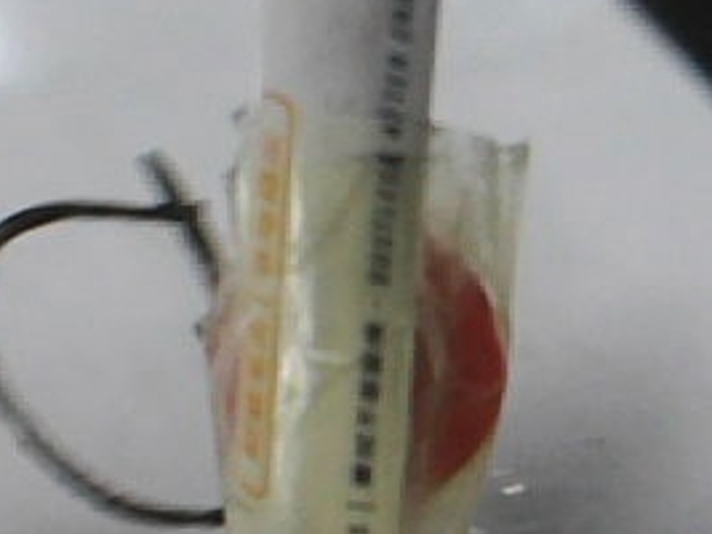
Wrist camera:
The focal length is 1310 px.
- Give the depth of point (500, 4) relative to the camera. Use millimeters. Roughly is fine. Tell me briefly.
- Point (500, 4) is at a depth of 274 millimetres.
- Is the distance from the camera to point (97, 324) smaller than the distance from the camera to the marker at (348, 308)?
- No
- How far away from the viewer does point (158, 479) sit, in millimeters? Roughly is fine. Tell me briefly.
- From where the picture was taken, point (158, 479) is about 181 millimetres away.
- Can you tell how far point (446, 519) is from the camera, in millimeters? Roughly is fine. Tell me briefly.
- The camera sees point (446, 519) at a depth of 110 millimetres.
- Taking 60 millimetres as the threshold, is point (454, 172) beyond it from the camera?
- Yes
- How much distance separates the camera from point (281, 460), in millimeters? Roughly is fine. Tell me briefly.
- Point (281, 460) is at a depth of 93 millimetres.
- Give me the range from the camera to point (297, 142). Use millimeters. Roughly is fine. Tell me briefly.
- Point (297, 142) has a depth from the camera of 87 millimetres.
